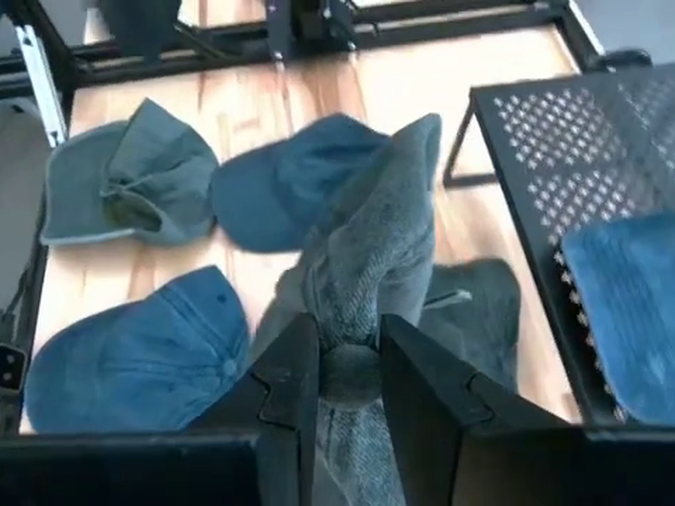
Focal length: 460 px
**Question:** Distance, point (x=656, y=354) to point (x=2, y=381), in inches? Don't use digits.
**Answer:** Twenty-one inches.

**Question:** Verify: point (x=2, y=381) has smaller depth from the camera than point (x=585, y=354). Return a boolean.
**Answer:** False

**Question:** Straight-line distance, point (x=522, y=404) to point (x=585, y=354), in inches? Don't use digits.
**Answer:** Eleven inches.

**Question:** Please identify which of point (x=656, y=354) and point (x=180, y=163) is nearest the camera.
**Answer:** Point (x=656, y=354).

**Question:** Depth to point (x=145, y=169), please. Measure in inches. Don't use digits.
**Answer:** Twenty-two inches.

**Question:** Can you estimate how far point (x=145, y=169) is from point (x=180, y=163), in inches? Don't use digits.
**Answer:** Two inches.

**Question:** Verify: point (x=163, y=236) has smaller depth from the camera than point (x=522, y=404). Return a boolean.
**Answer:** False

